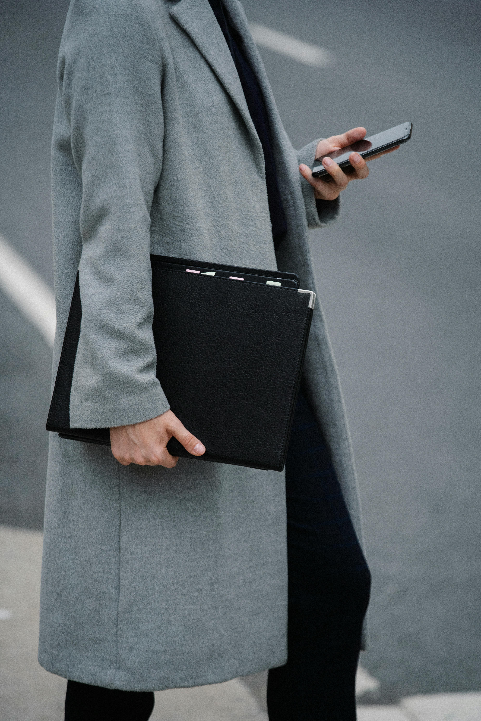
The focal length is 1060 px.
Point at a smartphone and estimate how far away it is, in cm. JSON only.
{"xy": [365, 148], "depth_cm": 139.3}
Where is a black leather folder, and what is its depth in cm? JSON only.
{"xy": [216, 359], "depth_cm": 119.8}
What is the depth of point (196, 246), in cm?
124.8
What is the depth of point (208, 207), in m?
1.258
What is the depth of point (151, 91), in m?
1.191
